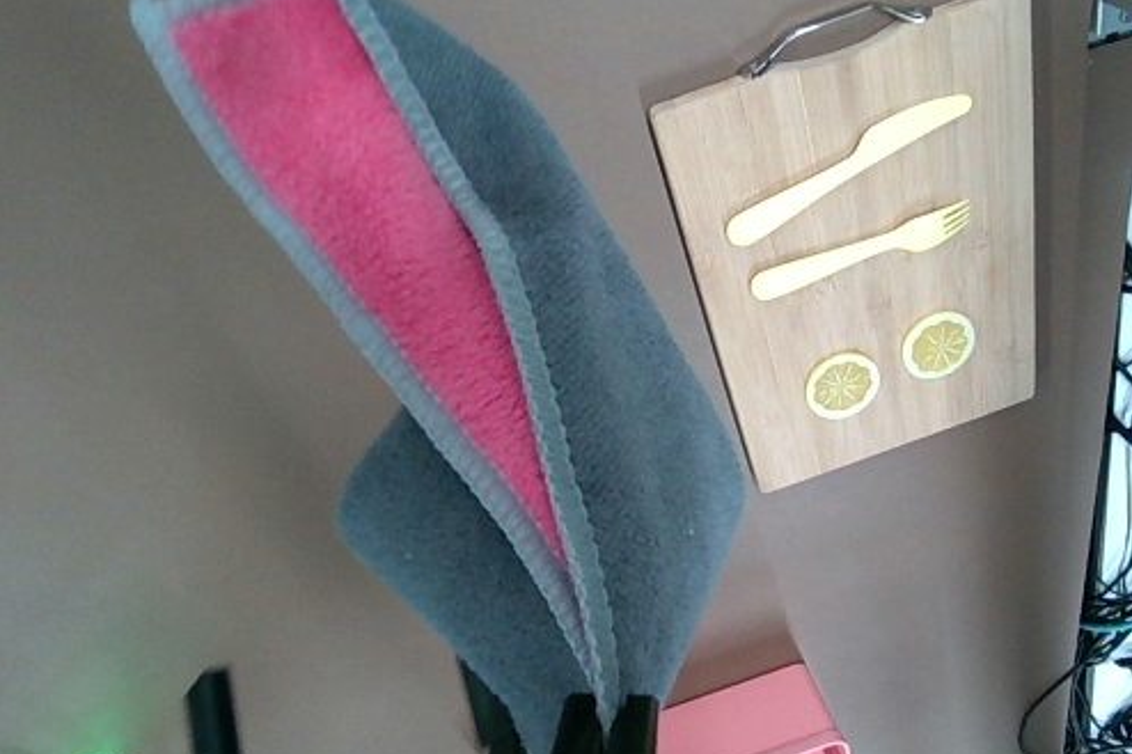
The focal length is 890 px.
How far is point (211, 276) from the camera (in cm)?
54.5
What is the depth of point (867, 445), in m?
0.746
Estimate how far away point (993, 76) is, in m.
0.570
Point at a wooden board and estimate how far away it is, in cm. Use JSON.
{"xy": [736, 138], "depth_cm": 55.8}
